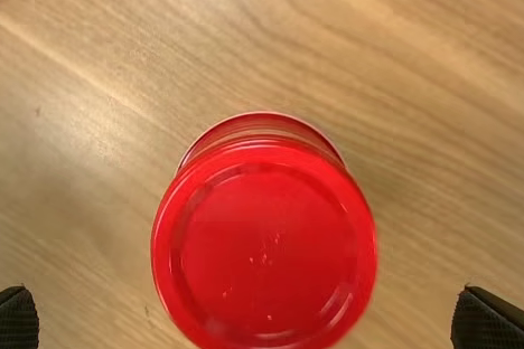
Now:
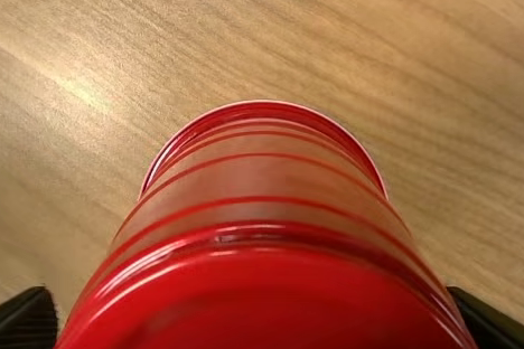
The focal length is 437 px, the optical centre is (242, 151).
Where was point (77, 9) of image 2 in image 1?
[133, 49]
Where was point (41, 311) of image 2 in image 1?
on the gripper
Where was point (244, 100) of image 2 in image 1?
[250, 111]
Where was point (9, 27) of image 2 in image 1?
[84, 60]
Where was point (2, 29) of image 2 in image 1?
[79, 62]
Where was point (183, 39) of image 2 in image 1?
[206, 70]
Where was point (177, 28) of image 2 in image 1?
[203, 62]
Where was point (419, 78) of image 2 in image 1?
[372, 97]
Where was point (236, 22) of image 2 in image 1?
[244, 58]
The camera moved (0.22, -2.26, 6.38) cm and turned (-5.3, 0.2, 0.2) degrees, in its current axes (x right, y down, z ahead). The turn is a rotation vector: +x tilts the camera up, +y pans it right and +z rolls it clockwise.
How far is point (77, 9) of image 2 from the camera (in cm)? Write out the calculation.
Same point in image 1: (133, 49)
Lens distortion: small
With the camera's turn undone = (133, 49) rotated by (5.3, -0.2, -0.2) degrees = (128, 6)
Shift in x = 128 - 77 = 51 px
Pixels from centre = 128 - 242 = -114 px
Depth = (focal length · move right - pixels from centre · move ahead) / shift = (437 · 0.22 - (-114) · 6.38) / 51 = (96.14 - (-727.32)) / 51 = 823.46 / 51 = 16.1 cm
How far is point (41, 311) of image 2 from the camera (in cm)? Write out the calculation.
Same point in image 1: it moves with the camera, so can't triangulate
Depth by eye ≈ 8.0 cm
